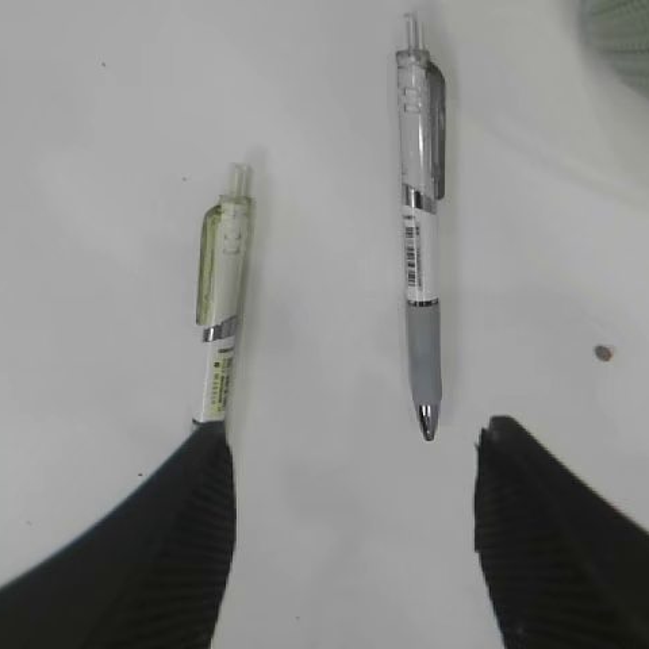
Swiping the green pen @ 222,291 toward the gripper: right or left, from the camera's view?
right

Counting sideways only, which of the green pen @ 222,291 or the grey pen @ 417,257 sits farther from the right side of the frame?
the green pen

